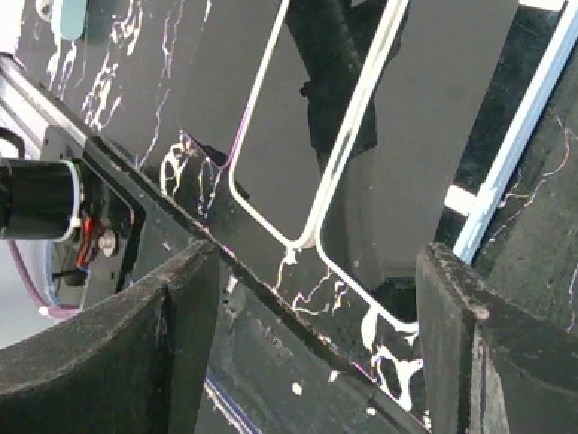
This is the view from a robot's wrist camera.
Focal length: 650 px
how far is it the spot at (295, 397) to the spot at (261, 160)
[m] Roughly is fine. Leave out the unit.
0.12

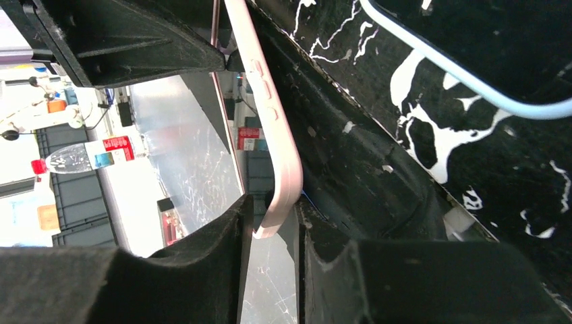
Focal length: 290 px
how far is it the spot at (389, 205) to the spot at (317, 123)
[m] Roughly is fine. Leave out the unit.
0.06

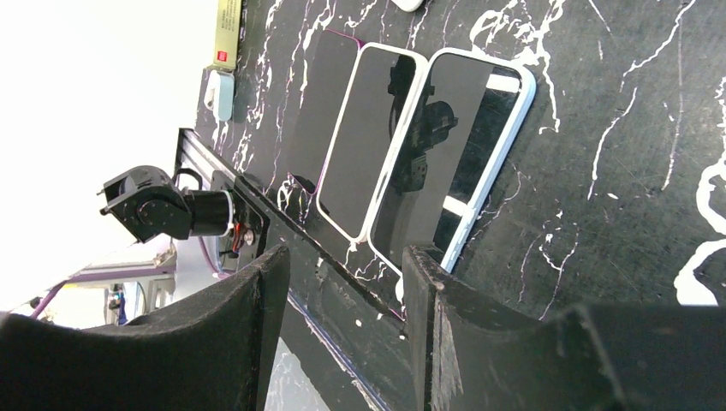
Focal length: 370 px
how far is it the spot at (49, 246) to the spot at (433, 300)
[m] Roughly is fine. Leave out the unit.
0.47

